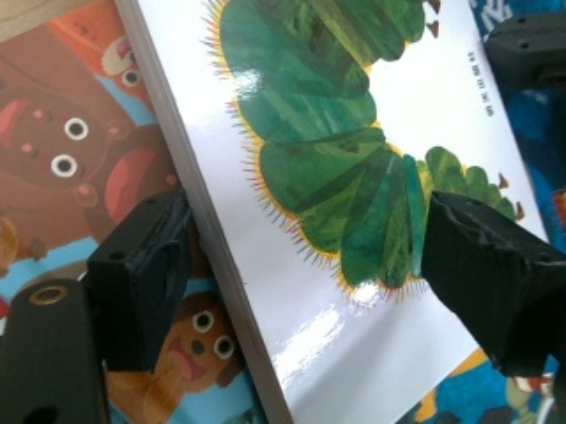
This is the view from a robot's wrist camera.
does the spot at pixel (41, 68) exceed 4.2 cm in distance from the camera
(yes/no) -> Yes
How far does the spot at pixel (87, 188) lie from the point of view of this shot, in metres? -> About 0.09 m.
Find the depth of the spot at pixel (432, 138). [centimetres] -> Close to 12 cm.
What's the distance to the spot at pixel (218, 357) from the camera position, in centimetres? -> It's roughly 11 cm from the lens.
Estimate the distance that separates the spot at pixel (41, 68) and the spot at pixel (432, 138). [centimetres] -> Best guess: 11 cm.
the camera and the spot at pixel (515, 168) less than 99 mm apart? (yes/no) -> No
